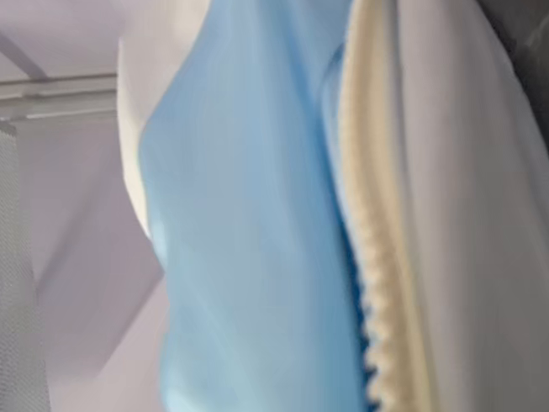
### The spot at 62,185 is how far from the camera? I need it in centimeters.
62.5

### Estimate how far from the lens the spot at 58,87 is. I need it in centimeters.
60.8

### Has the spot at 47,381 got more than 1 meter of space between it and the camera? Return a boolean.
false

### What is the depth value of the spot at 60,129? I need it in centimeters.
62.7

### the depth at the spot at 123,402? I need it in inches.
24.3

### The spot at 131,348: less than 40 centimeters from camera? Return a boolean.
false

